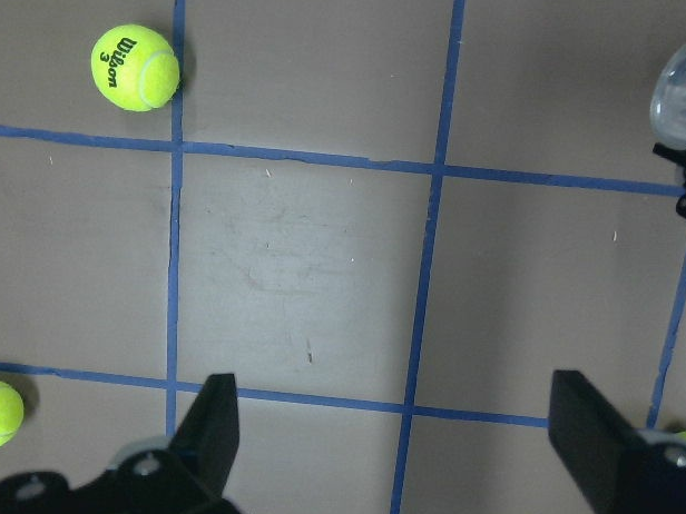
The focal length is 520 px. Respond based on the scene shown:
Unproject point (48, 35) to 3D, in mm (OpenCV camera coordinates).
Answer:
(-259, -196, 463)

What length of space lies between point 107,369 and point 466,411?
1.189ft

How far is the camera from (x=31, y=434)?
0.552 m

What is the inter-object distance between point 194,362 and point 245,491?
0.152 metres

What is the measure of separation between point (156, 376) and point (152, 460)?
461 millimetres

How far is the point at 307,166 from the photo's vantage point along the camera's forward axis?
474 mm

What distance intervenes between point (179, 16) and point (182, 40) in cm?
2.0

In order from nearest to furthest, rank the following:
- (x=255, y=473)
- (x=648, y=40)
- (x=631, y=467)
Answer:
(x=631, y=467), (x=648, y=40), (x=255, y=473)

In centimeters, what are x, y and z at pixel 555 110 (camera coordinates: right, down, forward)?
(18.6, -12.8, 45.1)

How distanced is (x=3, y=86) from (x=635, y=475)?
0.558 m

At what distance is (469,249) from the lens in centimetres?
48.1

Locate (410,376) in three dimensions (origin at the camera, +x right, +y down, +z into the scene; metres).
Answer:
(0.066, 0.118, 0.512)

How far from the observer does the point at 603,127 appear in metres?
0.451

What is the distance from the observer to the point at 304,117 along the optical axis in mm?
465

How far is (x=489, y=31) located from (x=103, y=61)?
31.5cm

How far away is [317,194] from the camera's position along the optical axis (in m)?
0.479

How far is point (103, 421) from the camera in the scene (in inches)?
21.39

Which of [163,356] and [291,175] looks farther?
[163,356]

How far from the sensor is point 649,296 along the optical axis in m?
0.480

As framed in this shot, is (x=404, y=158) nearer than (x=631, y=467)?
No

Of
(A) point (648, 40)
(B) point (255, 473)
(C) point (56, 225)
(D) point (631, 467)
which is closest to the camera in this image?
(D) point (631, 467)

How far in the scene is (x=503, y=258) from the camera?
0.481 meters

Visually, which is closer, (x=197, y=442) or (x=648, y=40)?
(x=197, y=442)
